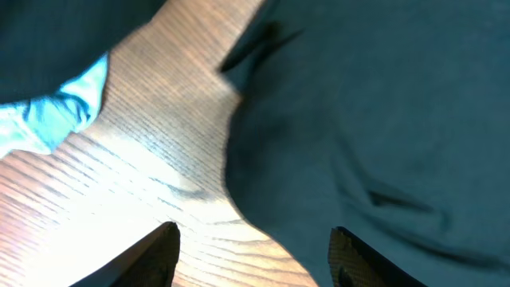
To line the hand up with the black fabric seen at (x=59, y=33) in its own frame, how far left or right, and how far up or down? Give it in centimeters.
Left 9.0 centimetres / up 6.6 centimetres
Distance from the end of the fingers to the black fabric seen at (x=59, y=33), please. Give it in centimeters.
~12.6 centimetres
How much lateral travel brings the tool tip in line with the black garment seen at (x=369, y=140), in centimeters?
Right 8.2 centimetres
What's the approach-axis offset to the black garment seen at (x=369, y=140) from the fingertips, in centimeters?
~9.7 centimetres
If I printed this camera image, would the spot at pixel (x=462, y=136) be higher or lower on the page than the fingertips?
Higher
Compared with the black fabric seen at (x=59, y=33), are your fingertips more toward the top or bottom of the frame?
Bottom
